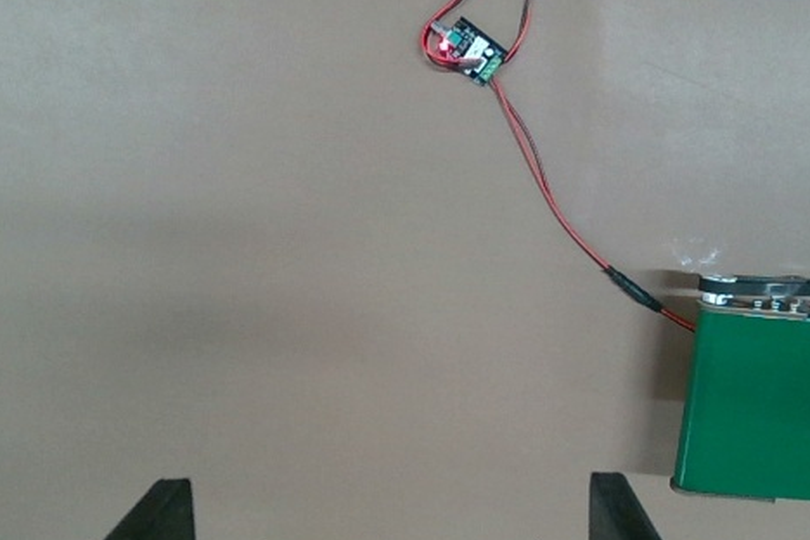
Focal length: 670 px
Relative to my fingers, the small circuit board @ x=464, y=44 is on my right.
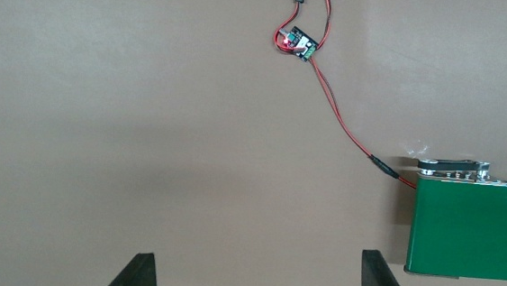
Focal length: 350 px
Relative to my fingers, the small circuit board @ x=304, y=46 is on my right.
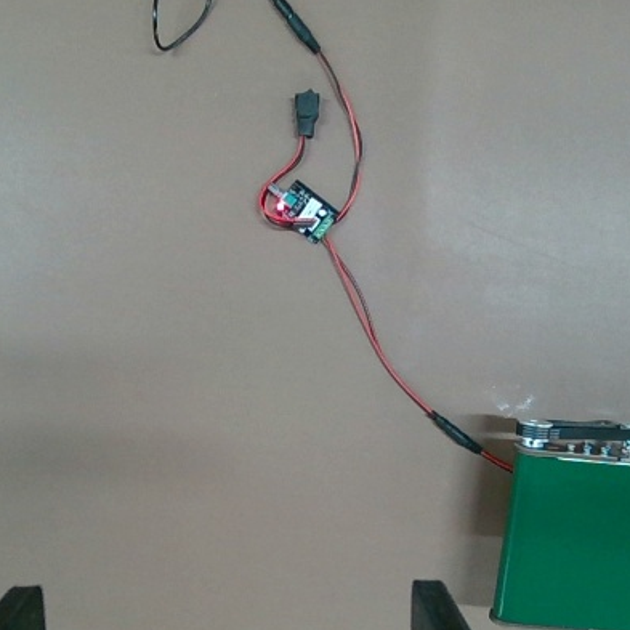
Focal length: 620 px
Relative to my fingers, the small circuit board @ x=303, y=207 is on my right.
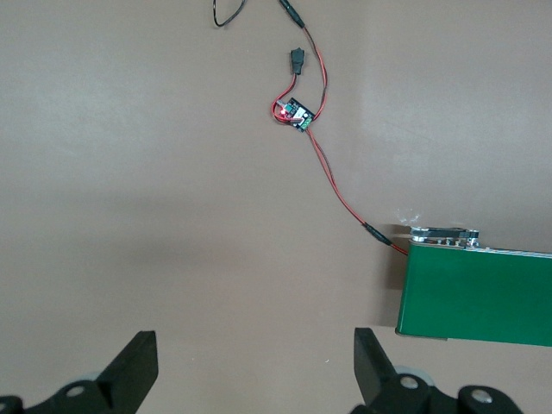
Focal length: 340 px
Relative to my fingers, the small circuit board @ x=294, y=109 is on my right.
